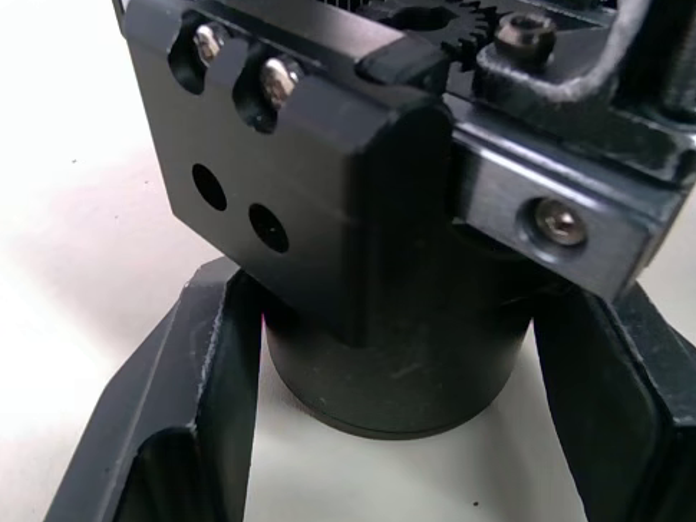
- The surface at (464,49) is less than 1 in from camera, true? True or false?
- False
- Could you check which is nearer to the camera, the surface at (210,323) or the surface at (119,251)?
- The surface at (210,323)
- Which has the lower depth value, the surface at (520,432) or the surface at (205,354)?
- The surface at (205,354)
- Guess how far the surface at (234,162) is from the lens. (in inches) Round it.
- 2 in
- Camera distance of the surface at (459,301)? (in inches) Round it.
- 3 in
